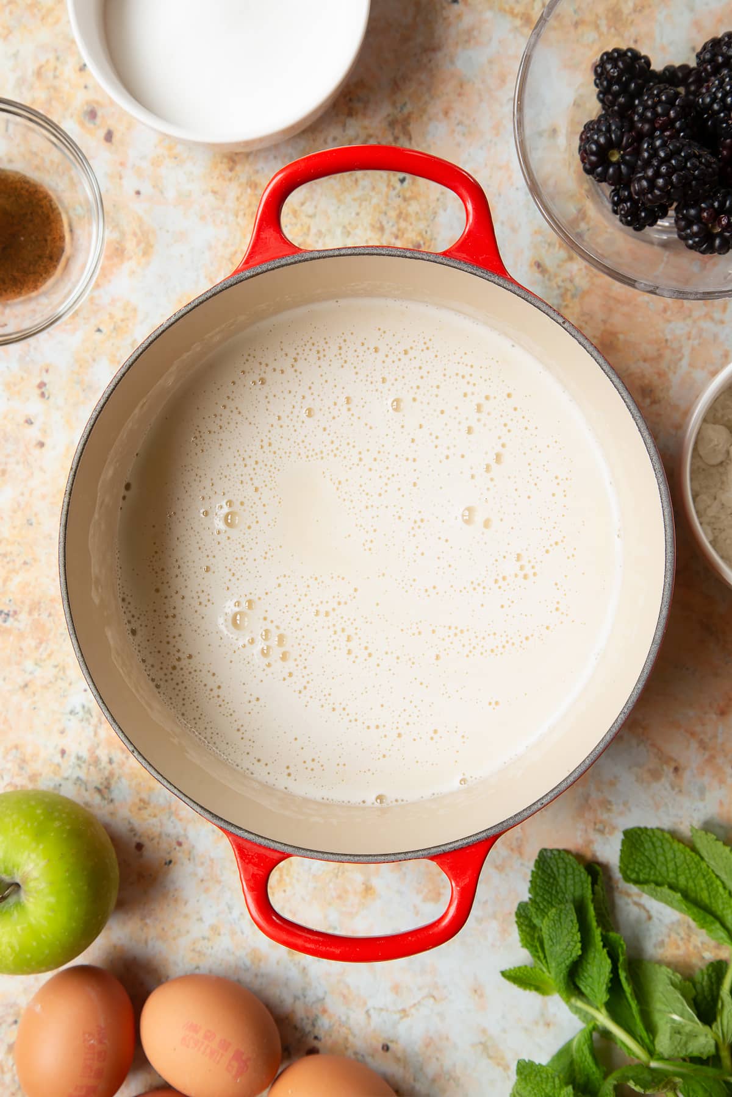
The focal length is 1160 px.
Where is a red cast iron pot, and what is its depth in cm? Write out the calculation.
Location: (439, 814)
Endpoints: (357, 957), (379, 145)
Span in the image = sqrt((379 - 357)^2 + (957 - 145)^2) = 812 px
Physical span: about 30.7 cm
Depth = focal length * physical span / span in the image = 1160 * 30.7 / 812 = 43.9 cm
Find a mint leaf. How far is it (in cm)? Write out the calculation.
Location: (577, 893)
Endpoints: (546, 849), (606, 1001)
Span in the image = sqrt((606 - 546)^2 + (1001 - 849)^2) = 163 px
Physical span: about 6.3 cm
Depth = focal length * physical span / span in the image = 1160 * 6.3 / 163 = 44.8 cm
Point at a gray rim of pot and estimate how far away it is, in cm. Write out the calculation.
Location: (664, 597)
Endpoints: (379, 860), (401, 250)
Span in the image = sqrt((401 - 379)^2 + (860 - 250)^2) = 610 px
Physical span: about 21.0 cm
Depth = focal length * physical span / span in the image = 1160 * 21.0 / 610 = 39.9 cm
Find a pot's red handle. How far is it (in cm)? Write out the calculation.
Location: (358, 947)
Endpoints: (248, 905), (470, 907)
Span in the image = sqrt((470 - 248)^2 + (907 - 905)^2) = 222 px
Physical span: about 7.7 cm
Depth = focal length * physical span / span in the image = 1160 * 7.7 / 222 = 40.2 cm
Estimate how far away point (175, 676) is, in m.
0.477
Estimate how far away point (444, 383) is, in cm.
46.6
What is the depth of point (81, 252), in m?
0.477
